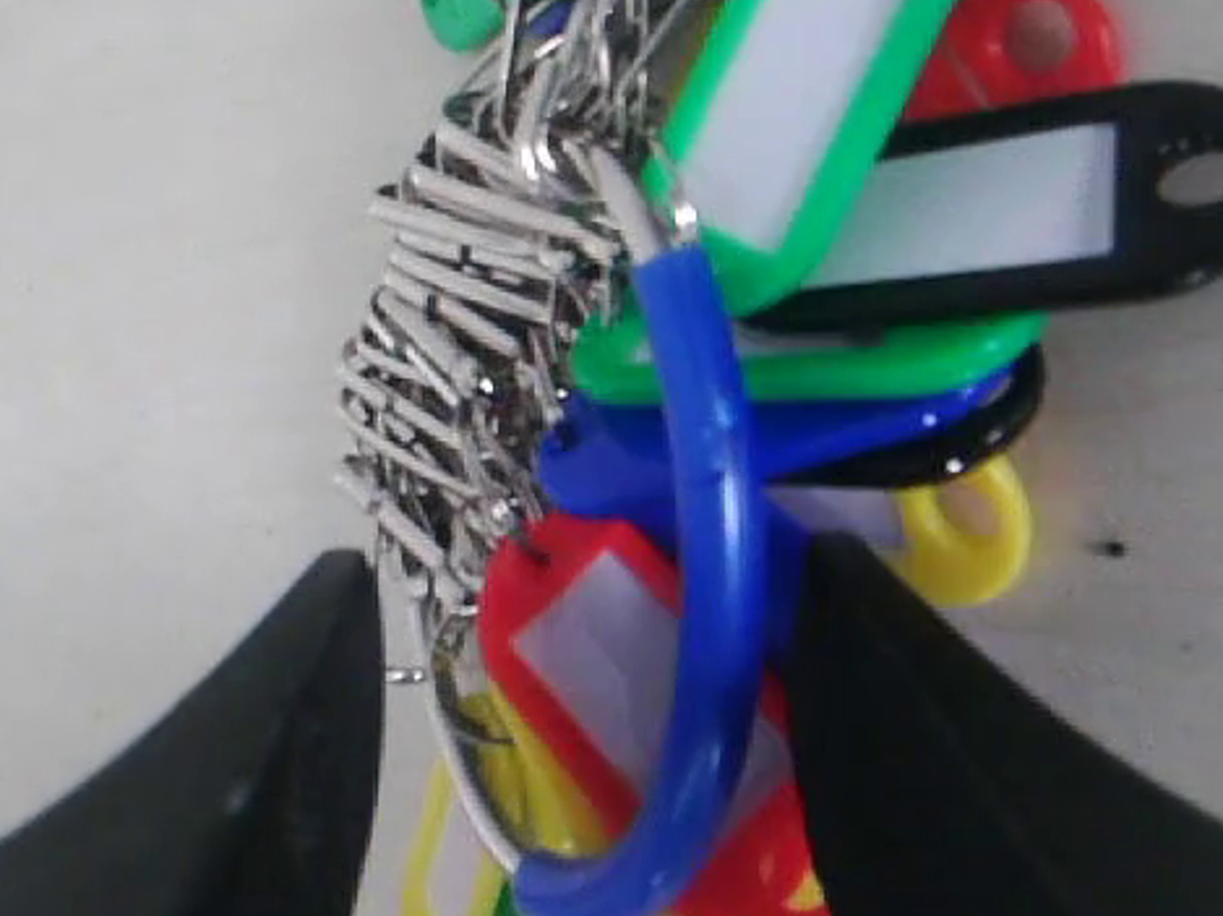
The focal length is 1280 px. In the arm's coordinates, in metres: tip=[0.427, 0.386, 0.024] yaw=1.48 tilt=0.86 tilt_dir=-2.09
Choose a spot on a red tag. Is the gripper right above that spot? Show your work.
Red tag: pixel (619, 677)
Spot straight below the gripper: (599, 631)
Gap right in the image ≈ 0.002 m
Gap up in the image ≈ -0.004 m
Image right, in the arm's axes = (cos(yaw), sin(yaw)) = (cos(1.48), sin(1.48)) = (0.091, 0.996)
Image up, in the arm's axes = (-sin(yaw), cos(yaw)) = (-0.996, 0.091)
Move = gap right · image right + gap up · image up = 0.002 · (0.091, 0.996) + (-0.004) · (-0.996, 0.091) = (0.004, 0.002) m
New position = tip + move = (0.427, 0.386) + (0.004, 0.002) = (0.431, 0.388) m
Length of the move = √(0.004² + 0.002²) = 0.004 m
Lined up (within 0.02 m)? 0.004 < 0.02, so yes
